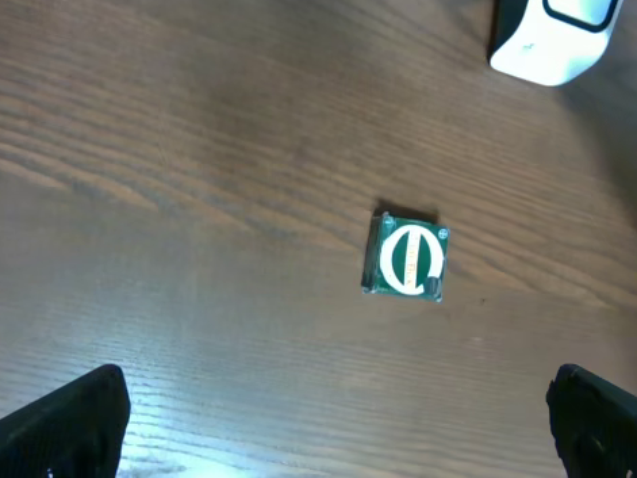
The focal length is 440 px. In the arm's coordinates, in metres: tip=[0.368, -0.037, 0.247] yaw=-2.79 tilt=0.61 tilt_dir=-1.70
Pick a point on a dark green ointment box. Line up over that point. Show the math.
Dark green ointment box: at (407, 243)
Where the gripper would land: (230, 303)
Offset right in the image ≈ 0.138 m
Offset up in the image ≈ 0.049 m
Image right, in the arm's axes = (cos(yaw), sin(yaw)) = (cos(-2.79), sin(-2.79)) = (-0.939, -0.344)
Image up, in the arm's axes = (-sin(yaw), cos(yaw)) = (0.344, -0.939)
Move = offset right × image right + offset up × image up = 0.138 × (-0.939, -0.344) + 0.049 × (0.344, -0.939) = (-0.113, -0.093) m
Target = tip + move = (0.368, -0.037) + (-0.113, -0.093) = (0.255, -0.130) m
Distance to move = √((-0.113)² + (-0.093)²) = 0.146 m
Lined up before the move (within 0.02 m)? 0.146 ≥ 0.02, so no
